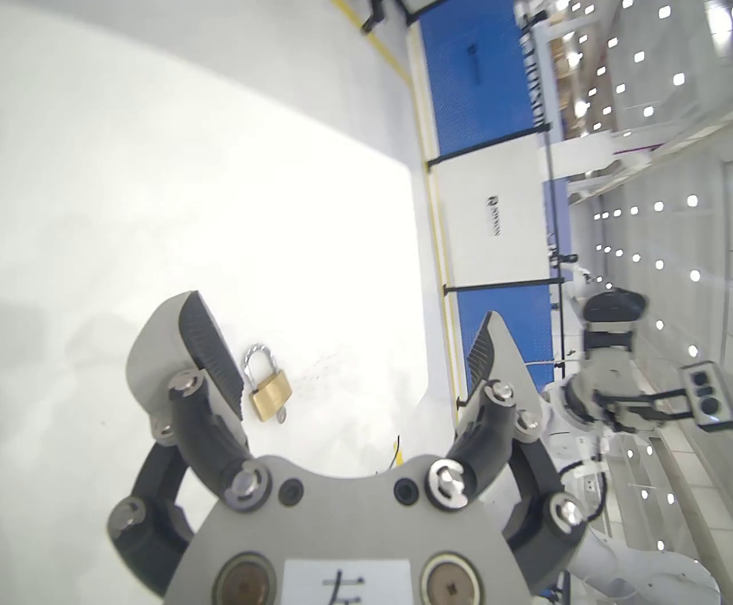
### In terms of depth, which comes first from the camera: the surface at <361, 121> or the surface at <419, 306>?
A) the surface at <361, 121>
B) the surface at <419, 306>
B)

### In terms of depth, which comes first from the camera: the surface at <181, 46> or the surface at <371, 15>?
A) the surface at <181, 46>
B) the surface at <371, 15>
A)

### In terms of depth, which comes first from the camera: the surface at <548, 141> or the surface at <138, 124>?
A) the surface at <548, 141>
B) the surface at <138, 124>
B)

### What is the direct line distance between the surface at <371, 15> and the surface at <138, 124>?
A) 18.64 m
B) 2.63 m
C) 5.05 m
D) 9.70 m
B)

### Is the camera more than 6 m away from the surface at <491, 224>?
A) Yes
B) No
B)

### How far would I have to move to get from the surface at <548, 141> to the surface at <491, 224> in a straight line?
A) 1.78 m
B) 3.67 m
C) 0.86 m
C)

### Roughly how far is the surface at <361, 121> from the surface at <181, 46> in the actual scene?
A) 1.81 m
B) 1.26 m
B)

